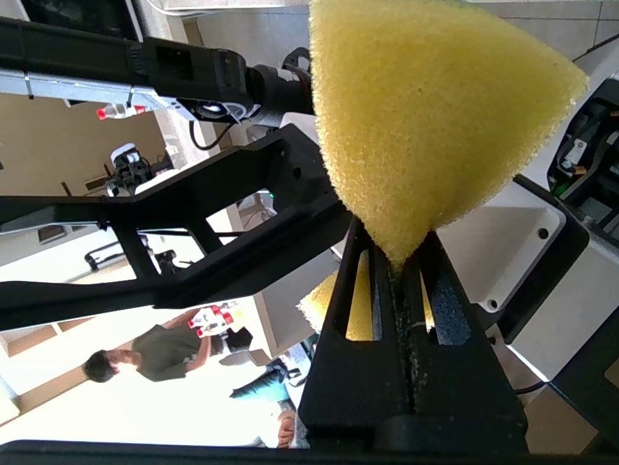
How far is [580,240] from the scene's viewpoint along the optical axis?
36.8cm

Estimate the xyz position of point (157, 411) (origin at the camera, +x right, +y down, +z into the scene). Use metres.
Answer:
(-1.105, 1.306, 3.142)

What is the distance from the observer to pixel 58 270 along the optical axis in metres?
2.570

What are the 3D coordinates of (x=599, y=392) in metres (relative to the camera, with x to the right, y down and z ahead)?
(0.270, 0.149, 0.360)

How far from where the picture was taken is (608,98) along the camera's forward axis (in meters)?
0.892

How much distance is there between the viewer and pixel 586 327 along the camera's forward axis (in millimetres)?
364

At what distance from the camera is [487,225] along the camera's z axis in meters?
0.401

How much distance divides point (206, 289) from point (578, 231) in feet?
1.123

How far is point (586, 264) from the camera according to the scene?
363mm

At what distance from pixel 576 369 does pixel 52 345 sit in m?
3.760

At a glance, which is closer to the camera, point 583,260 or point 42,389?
point 583,260

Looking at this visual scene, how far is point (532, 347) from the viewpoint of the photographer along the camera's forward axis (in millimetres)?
401

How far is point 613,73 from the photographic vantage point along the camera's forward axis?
33.83 inches

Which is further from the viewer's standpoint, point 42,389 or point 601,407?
point 42,389

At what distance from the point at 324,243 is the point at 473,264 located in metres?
0.227

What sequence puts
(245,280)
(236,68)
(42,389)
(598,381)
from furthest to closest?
(42,389) → (236,68) → (598,381) → (245,280)

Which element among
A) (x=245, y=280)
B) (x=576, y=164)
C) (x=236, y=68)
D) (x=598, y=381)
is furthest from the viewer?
(x=576, y=164)

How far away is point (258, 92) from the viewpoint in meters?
0.618

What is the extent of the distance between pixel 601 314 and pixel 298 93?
0.503m

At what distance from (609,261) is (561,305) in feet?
0.200

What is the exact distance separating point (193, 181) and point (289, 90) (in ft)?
1.329

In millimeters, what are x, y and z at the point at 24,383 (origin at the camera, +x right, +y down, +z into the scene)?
(-1968, 1045, 3061)

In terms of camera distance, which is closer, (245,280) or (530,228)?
(245,280)
